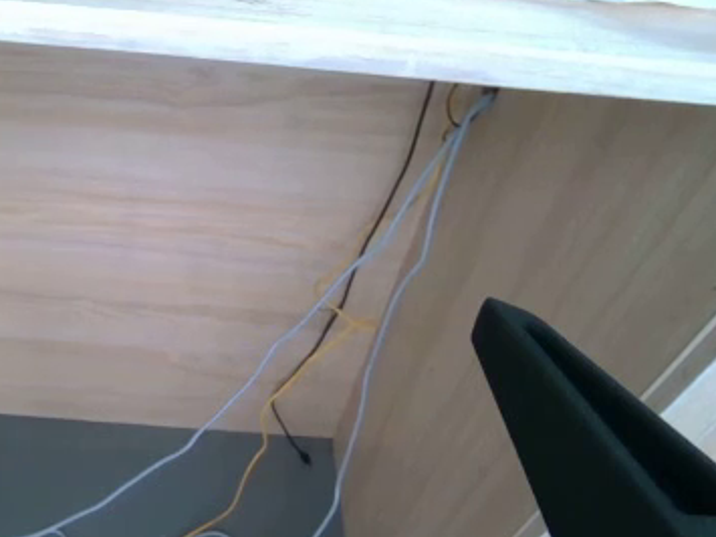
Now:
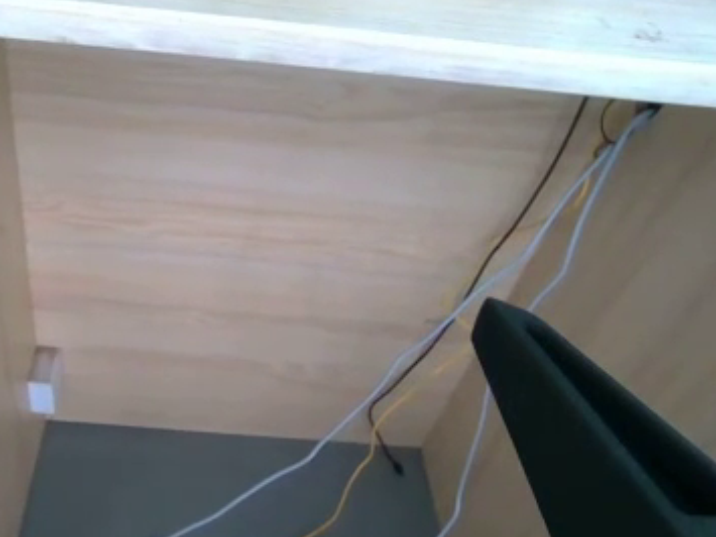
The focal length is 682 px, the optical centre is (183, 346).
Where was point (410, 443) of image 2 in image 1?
[318, 433]
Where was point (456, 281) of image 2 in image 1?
[336, 269]
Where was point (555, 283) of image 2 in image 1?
[417, 268]
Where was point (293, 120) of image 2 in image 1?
[147, 107]
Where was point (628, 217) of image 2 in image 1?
[472, 201]
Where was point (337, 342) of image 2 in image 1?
[230, 331]
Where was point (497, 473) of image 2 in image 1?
[380, 461]
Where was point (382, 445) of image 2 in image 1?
[286, 435]
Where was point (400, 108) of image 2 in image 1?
[251, 94]
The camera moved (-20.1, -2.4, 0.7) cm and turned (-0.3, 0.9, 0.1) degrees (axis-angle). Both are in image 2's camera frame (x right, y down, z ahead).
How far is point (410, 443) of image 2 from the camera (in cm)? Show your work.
Same point in image 1: (318, 433)
Lens distortion: small
Corrected for the turn = (318, 433) rotated by (0.3, -0.9, -0.1) degrees = (307, 429)
Shift in x = 307 − 410 = -103 px
Pixels from centre = 307 − 183 = 124 px
Depth = (focal length × move right − pixels from centre × move ahead) / shift = (682 × (-20.1) − 124 × 0.7) / (-103) = (-13708.2 − 86.8) / (-103) = -13795 / (-103) = 133.9 cm
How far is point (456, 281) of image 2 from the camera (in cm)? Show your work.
Same point in image 1: (336, 269)
Lens distortion: small
Corrected for the turn = (336, 269) rotated by (0.3, -0.9, -0.1) degrees = (325, 265)
Shift in x = 325 − 456 = -131 px
Pixels from centre = 325 − 183 = 142 px
Depth = (focal length × move right − pixels from centre × move ahead) / shift = (682 × (-20.1) − 142 × 0.7) / (-131) = (-13708.2 − 99.4) / (-131) = -13807.6 / (-131) = 105.4 cm
